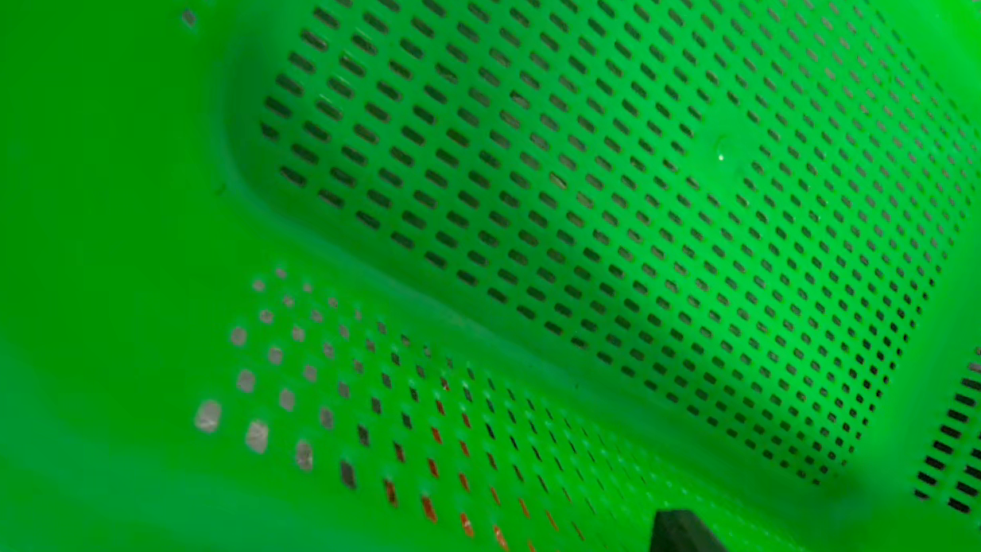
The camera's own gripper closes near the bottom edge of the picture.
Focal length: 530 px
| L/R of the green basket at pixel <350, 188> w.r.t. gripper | left |
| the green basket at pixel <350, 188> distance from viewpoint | 14 centimeters |
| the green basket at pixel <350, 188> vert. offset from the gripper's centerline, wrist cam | up: 4 centimeters |
